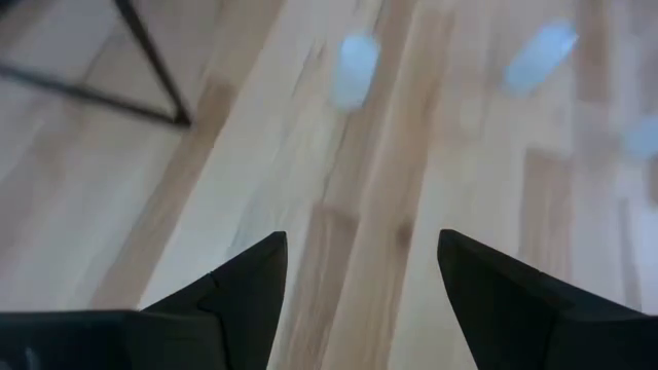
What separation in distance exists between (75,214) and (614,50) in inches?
21.45

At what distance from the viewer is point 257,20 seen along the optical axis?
0.327 metres

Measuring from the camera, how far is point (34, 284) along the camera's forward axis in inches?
8.86

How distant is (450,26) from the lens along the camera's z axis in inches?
13.85

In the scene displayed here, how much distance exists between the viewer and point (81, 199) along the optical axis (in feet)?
0.813

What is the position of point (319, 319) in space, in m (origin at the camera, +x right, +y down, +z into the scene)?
(-0.009, 0.093, 0.237)

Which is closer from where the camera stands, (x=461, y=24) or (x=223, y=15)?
(x=223, y=15)

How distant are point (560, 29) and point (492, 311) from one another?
308mm

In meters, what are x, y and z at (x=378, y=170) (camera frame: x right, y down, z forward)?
(0.039, -0.016, 0.283)

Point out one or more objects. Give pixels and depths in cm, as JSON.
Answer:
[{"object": "pale bottle", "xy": [354, 70], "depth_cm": 25.5}]

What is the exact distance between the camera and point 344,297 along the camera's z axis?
24.4 cm

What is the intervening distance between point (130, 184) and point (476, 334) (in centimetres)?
26.2

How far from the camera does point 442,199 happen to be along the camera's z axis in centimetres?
28.0

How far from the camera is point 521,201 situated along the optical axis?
11.29 inches

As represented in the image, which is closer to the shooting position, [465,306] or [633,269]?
[465,306]

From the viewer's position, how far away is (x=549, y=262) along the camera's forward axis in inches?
10.63

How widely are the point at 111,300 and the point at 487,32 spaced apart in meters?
0.422

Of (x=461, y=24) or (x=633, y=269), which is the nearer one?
(x=633, y=269)
